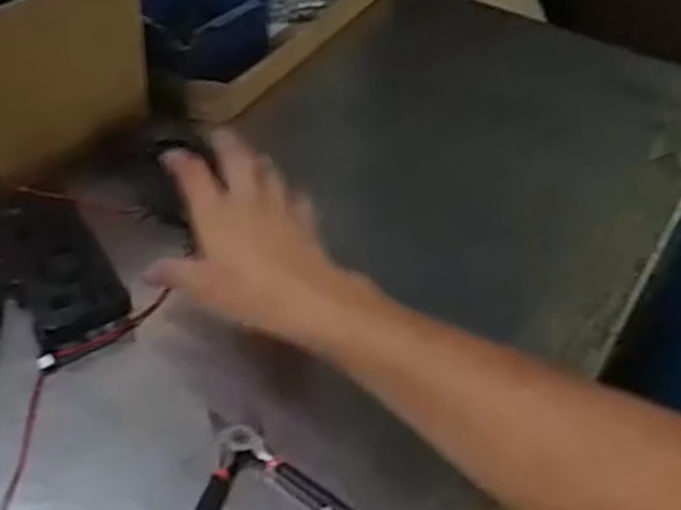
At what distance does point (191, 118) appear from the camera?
2.340 feet

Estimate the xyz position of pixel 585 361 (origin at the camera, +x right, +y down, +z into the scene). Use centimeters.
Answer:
(15.1, 6.8, 56.8)

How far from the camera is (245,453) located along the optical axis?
48.8cm

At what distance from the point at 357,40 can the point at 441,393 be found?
56.0 centimetres

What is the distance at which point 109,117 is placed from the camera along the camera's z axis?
0.668 meters

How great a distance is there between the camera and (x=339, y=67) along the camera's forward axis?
2.931 ft

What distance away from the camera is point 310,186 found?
2.812 ft

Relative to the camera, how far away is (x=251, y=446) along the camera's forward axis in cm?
48.7

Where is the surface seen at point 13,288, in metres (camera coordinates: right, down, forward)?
(-0.221, 0.023, 0.556)

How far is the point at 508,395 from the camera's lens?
0.401 meters

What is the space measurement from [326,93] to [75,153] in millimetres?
289

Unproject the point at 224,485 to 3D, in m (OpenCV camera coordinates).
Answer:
(-0.064, 0.127, 0.467)

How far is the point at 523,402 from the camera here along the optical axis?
39.7 centimetres

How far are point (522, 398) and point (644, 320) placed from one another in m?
0.988

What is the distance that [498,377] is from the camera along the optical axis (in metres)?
0.404

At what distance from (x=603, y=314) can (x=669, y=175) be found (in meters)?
0.212

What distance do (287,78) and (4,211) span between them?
13.47 inches
